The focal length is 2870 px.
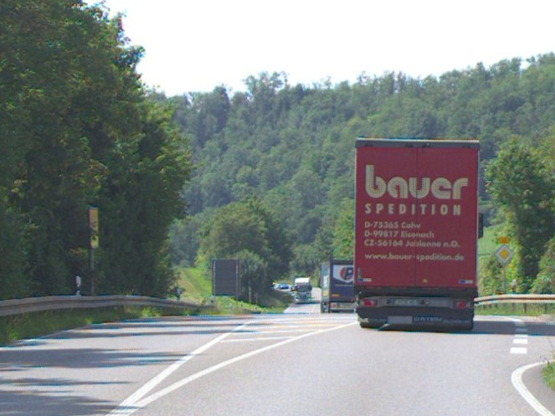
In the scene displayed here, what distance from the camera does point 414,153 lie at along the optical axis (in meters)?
58.3

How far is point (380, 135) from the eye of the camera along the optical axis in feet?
191

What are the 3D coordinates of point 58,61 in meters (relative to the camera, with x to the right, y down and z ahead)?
(-5.35, -3.56, 70.37)

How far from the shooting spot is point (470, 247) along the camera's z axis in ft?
191

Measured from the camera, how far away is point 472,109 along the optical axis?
191 feet

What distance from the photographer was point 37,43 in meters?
69.6

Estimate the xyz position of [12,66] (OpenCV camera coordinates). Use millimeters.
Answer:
(-6413, -3403, 69836)

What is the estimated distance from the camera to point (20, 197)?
72.0 m

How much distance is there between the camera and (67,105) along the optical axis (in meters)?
79.2

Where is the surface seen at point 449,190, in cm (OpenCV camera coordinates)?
(351, -35, 5824)

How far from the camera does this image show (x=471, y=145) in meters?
58.0

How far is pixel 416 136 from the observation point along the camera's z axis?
58.4 metres
